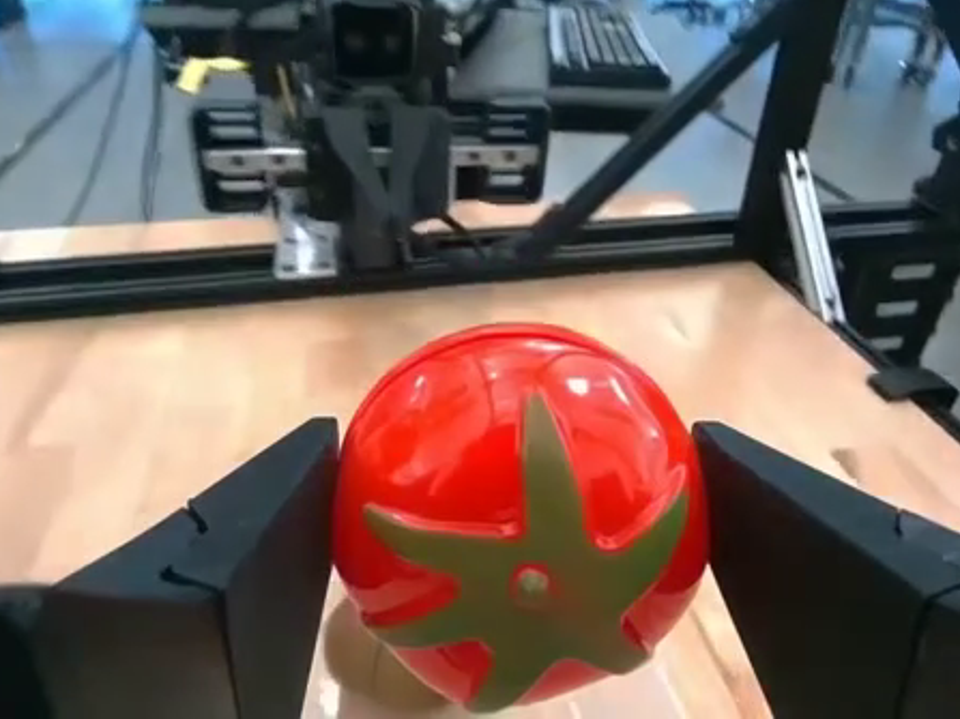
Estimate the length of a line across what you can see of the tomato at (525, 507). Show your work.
Real size: about 5.1 cm
Opposite edges: (337, 570), (694, 451)
Apparent size = sqrt((694 - 337)^2 + (570 - 451)^2) = 376 px
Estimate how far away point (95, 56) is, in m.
4.700
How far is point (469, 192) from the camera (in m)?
0.380
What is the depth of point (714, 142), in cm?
84.3
